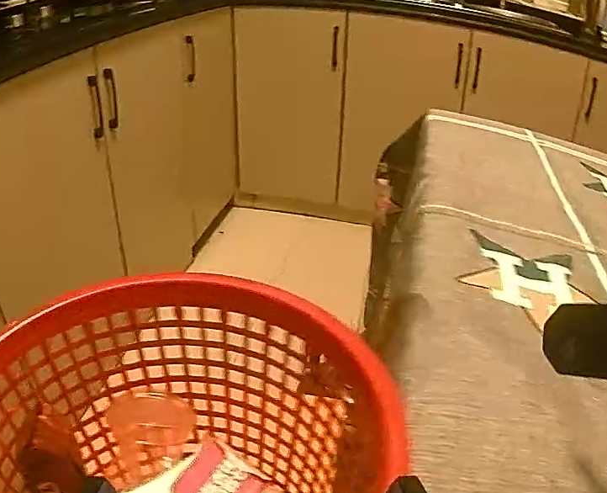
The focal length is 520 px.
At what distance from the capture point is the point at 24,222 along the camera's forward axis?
30.22 inches

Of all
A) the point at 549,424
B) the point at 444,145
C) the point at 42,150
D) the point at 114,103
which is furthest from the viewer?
the point at 114,103

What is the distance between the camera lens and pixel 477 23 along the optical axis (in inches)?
53.73

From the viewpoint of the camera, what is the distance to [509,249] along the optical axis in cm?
32.8

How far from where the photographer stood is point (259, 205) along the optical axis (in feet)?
6.130

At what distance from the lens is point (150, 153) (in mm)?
1176

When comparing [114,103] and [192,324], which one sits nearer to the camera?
[192,324]

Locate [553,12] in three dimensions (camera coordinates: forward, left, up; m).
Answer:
(1.694, -0.967, 0.947)

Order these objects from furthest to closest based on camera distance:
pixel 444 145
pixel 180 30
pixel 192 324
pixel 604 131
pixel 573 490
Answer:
pixel 604 131, pixel 180 30, pixel 444 145, pixel 192 324, pixel 573 490

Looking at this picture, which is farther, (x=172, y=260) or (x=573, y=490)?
(x=172, y=260)

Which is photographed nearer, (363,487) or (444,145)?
(363,487)

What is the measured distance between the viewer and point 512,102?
1.450 metres

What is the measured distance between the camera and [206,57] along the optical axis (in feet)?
4.551

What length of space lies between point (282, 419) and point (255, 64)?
148.9 cm

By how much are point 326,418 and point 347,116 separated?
147.0 cm

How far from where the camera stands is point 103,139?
38.26 inches

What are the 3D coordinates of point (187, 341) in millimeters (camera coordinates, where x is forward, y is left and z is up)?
(270, 62, -51)

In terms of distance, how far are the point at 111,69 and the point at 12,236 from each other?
409 mm

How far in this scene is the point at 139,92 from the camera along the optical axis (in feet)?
3.541

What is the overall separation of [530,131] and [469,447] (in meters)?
0.496

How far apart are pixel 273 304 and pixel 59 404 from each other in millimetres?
130

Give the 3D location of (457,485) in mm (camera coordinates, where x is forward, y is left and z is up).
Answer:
(169, -59, -84)

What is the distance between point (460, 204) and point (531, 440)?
0.708ft
